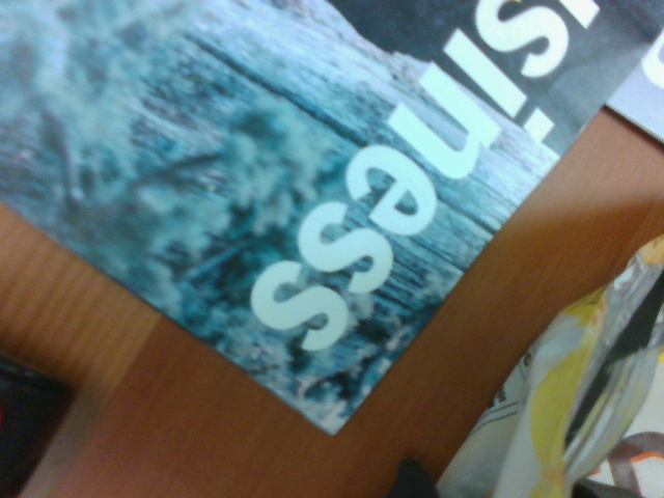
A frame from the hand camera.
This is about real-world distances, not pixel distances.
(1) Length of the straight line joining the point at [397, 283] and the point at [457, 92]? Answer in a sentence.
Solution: A straight line from the point at [397, 283] to the point at [457, 92] would be 4.6 centimetres long.
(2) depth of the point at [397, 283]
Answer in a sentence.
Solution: The distance from the camera to the point at [397, 283] is 14.9 centimetres.
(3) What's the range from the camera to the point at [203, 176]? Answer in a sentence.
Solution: From the lens, the point at [203, 176] is about 13.5 centimetres away.
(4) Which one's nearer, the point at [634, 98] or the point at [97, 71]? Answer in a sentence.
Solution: Of the point at [634, 98] and the point at [97, 71], the camera is closer to the point at [97, 71].
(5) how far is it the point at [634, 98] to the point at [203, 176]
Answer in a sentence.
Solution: A straight line from the point at [634, 98] to the point at [203, 176] would be 10.5 centimetres long.
